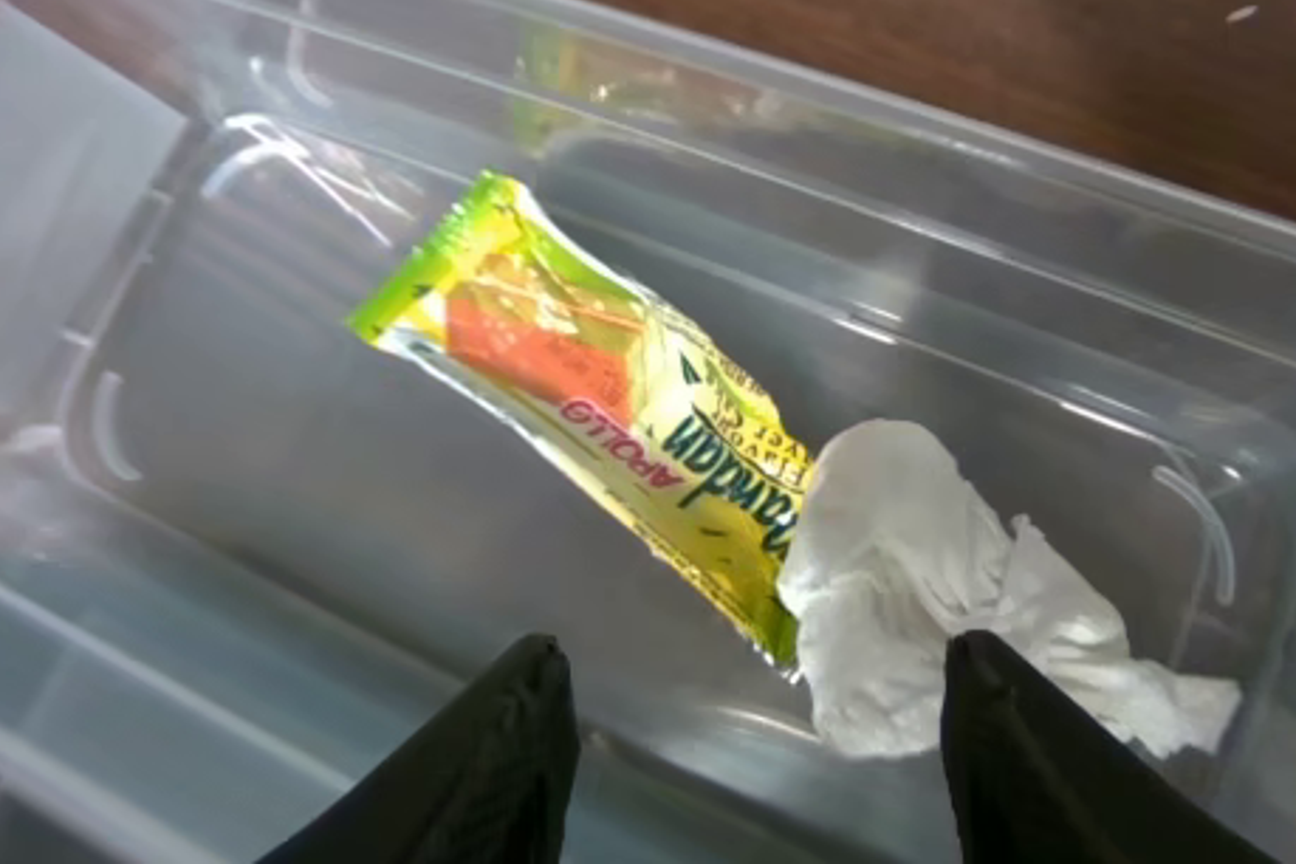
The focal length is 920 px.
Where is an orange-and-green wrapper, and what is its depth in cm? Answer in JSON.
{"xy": [529, 326], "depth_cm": 21.5}
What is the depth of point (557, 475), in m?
0.224
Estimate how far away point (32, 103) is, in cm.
21.2
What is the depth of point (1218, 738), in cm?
18.3
